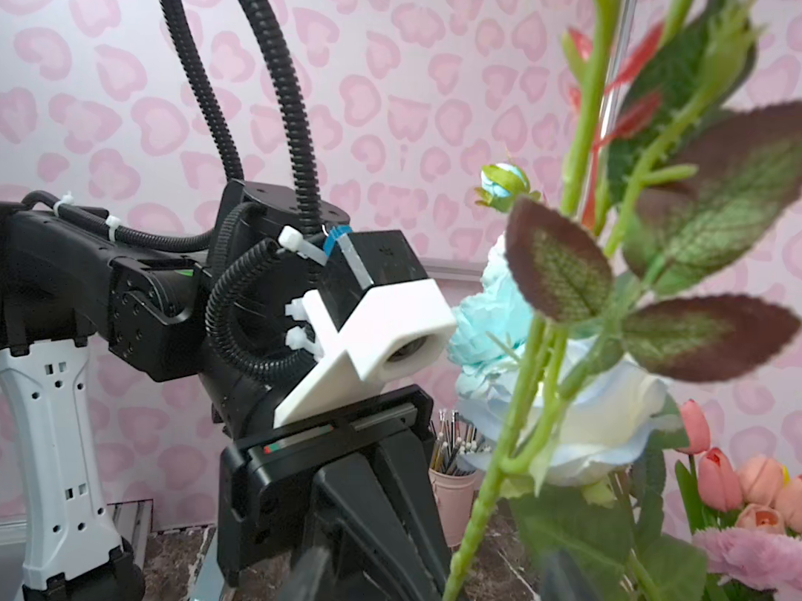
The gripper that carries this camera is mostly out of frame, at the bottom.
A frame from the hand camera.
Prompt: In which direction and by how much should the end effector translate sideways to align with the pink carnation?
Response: right: 18.4 cm

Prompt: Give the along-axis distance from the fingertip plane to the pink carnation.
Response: about 12.0 cm

